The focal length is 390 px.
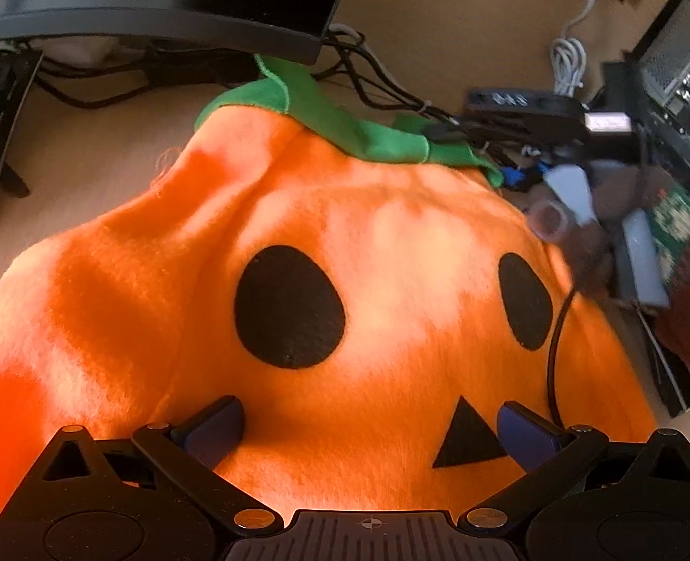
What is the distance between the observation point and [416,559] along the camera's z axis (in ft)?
0.158

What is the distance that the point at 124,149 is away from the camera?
0.753 ft

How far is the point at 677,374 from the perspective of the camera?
25.0 cm

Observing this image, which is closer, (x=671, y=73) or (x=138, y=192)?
(x=138, y=192)

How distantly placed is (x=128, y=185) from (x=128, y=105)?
0.109m

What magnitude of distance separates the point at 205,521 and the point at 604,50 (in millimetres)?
615

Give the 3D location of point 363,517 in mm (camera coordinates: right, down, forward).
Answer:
(3, 41, 59)

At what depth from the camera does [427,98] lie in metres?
0.441

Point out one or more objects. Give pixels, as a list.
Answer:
- orange fleece pumpkin costume (315, 276)

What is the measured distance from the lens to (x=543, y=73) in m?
0.421

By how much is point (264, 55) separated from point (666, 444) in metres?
0.250

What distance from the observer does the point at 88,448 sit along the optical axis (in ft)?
0.236

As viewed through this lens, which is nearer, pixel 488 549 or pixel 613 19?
pixel 488 549

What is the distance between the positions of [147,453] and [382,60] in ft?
1.430

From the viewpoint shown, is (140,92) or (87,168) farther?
(140,92)

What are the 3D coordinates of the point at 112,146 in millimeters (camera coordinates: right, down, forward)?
(-162, -94, 227)

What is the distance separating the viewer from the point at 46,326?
0.098 meters

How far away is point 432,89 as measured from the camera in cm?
43.3
